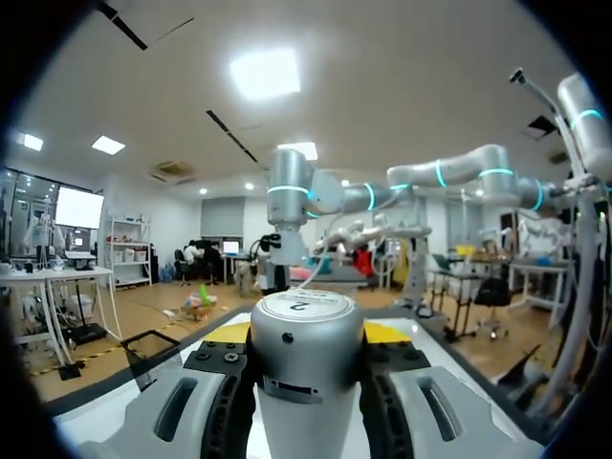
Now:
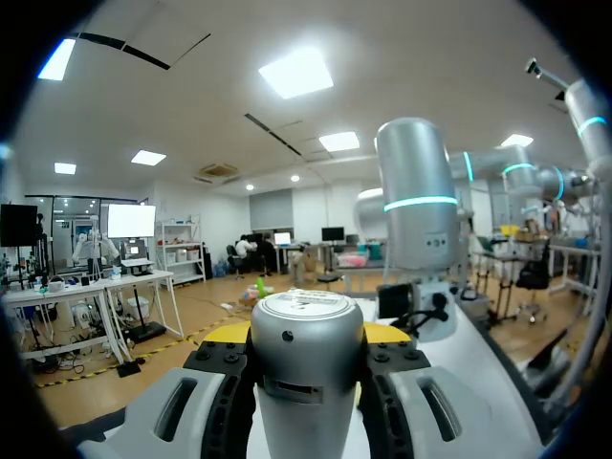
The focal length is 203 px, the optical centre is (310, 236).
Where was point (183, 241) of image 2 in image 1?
[131, 240]
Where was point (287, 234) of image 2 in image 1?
[236, 243]
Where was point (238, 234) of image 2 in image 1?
[187, 239]
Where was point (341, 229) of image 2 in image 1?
hidden
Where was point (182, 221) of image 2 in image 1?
[132, 219]
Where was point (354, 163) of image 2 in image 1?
hidden
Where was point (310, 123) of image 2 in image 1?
[270, 129]
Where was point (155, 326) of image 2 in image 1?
[96, 328]
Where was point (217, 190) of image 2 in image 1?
[170, 191]
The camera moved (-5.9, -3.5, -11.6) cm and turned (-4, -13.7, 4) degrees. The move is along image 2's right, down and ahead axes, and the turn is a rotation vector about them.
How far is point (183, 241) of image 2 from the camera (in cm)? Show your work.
Match in image 1: (131, 240)
Lens distortion: too large to triangulate
Depth by eye ≈ 427.0 cm
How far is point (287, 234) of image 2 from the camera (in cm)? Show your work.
Match in image 1: (236, 243)
Lens distortion: small
Without the rotation = (236, 243) rotated by (4, 13.7, -4) degrees = (288, 232)
Parallax in y = 232 - 234 = -2 px, too small to triangulate
Depth by eye ≈ 549.0 cm
